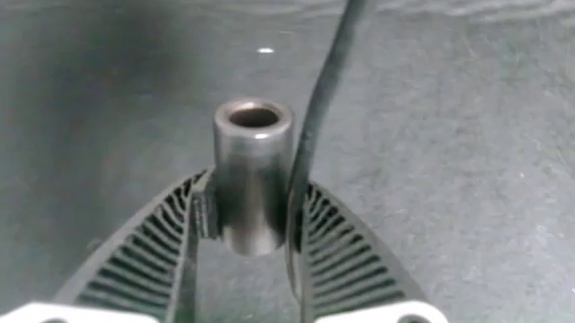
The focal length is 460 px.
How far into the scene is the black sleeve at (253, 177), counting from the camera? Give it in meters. 0.113 meters
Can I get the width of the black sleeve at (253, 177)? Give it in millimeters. 20 millimeters
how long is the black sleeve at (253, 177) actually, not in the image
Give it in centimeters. 4.2 centimeters
